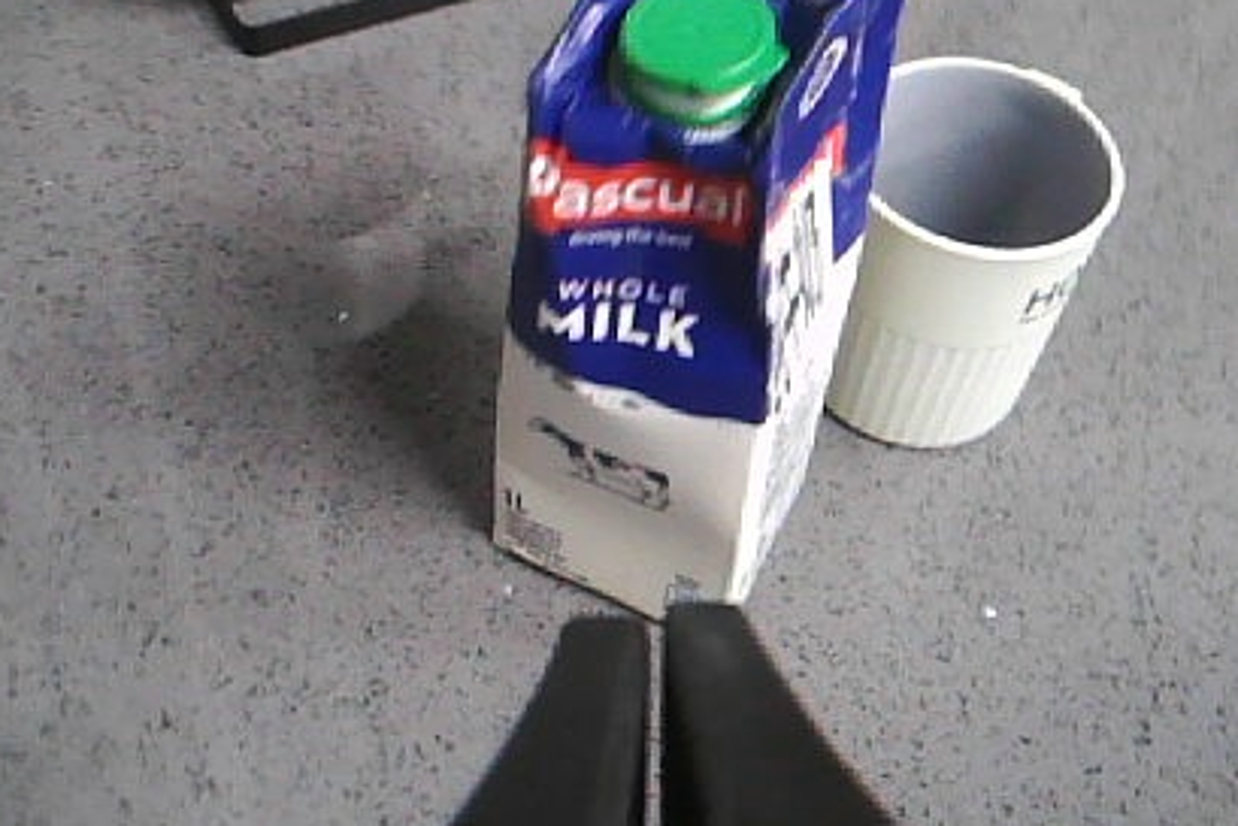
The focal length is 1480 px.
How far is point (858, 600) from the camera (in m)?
0.42
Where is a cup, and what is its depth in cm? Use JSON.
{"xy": [1000, 170], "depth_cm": 46.2}
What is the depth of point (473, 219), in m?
0.52
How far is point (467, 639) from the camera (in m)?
0.42
